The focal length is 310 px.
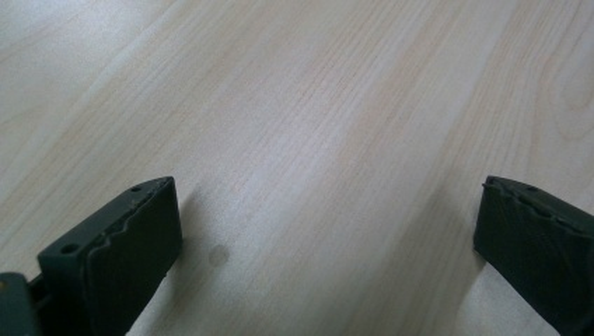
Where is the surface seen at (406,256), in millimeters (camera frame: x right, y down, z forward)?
(34, 28, 95)

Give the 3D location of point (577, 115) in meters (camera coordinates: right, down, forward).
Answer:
(0.103, -0.019, 0.111)

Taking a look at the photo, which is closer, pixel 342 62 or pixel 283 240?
pixel 283 240

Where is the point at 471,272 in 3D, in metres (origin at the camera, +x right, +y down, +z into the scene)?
(0.054, 0.032, 0.093)

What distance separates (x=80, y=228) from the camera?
0.061 m

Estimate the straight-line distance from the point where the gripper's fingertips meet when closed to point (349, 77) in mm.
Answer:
43

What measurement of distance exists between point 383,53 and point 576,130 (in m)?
0.075

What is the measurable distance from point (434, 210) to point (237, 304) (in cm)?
6.9

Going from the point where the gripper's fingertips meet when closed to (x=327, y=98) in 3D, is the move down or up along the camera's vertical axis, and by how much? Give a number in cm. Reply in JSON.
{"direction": "up", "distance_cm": 3.3}

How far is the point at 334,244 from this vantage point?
0.096m

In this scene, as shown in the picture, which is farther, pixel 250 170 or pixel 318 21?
pixel 318 21

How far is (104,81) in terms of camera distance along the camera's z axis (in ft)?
0.375

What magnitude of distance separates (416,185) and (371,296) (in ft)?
0.127

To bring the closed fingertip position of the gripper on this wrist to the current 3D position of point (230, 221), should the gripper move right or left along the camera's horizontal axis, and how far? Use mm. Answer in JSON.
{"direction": "left", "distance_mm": 31}

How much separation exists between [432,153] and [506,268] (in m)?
0.043

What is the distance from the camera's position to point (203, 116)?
0.360 ft

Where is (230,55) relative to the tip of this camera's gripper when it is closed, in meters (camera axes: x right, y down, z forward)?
(-0.036, -0.052, 0.005)

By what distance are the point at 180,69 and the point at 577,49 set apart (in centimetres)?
15.8

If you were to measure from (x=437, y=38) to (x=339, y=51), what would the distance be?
0.041 metres

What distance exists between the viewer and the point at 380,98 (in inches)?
4.46

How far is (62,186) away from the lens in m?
0.101

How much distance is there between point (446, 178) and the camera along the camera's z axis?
10.3cm

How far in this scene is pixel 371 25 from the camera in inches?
4.92

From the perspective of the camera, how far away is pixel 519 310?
0.090 meters

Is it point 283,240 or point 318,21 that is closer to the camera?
point 283,240
